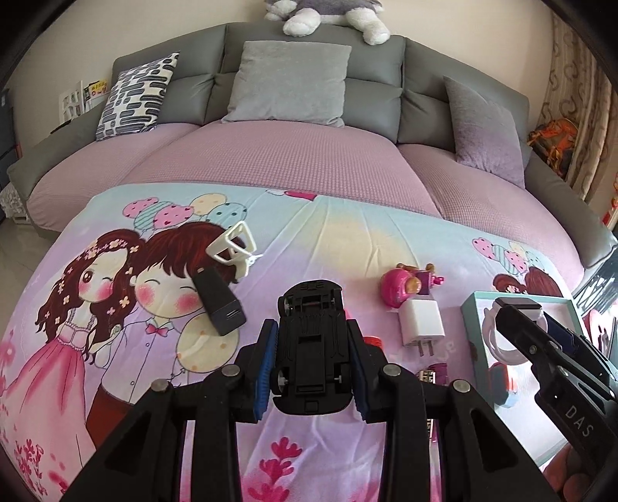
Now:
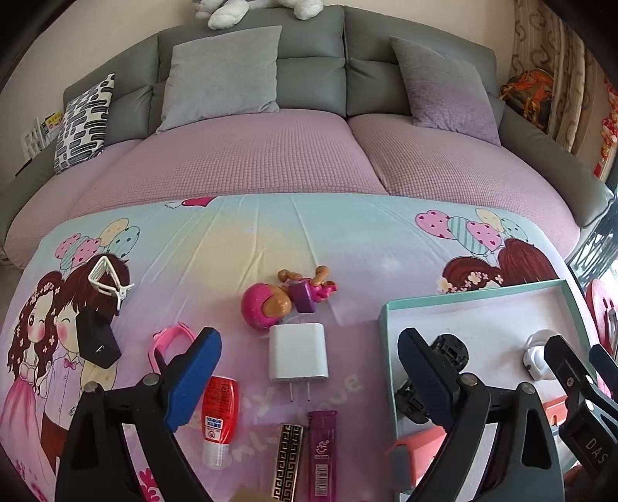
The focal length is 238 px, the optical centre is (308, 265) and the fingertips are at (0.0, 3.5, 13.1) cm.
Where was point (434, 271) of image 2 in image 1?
[488, 280]
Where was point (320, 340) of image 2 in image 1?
[438, 313]
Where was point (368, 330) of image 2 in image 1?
[455, 313]
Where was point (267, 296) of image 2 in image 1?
[407, 278]
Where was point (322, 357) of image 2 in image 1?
[441, 324]
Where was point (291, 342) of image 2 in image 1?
[423, 311]
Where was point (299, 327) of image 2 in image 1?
[426, 302]
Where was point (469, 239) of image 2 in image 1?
[507, 262]
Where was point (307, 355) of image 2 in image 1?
[434, 321]
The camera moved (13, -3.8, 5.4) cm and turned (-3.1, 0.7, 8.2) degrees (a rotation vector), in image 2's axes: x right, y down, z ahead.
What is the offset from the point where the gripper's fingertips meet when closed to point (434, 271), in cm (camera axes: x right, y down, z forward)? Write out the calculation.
In image 1: (488, 280)
Lens distortion: too large to triangulate
Estimated depth: about 22.9 cm
Right of the camera: about 13.5 cm
Down from the camera: about 0.6 cm
Offset = (right, down, depth) - fingertips = (13.5, 0.6, 22.9) - (0.0, 3.5, 13.1) = (13.5, -2.9, 9.8) cm
Between the fingers? no
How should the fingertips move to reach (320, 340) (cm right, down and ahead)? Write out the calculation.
In image 1: (438, 313)
Lens distortion: too large to triangulate
Estimated depth: about 16.8 cm
Right of the camera: about 0.9 cm
Down from the camera: about 5.5 cm
Offset = (right, down, depth) - fingertips = (0.9, 5.5, 16.8) - (0.0, 3.5, 13.1) = (0.9, 2.0, 3.7) cm
Between the fingers? no
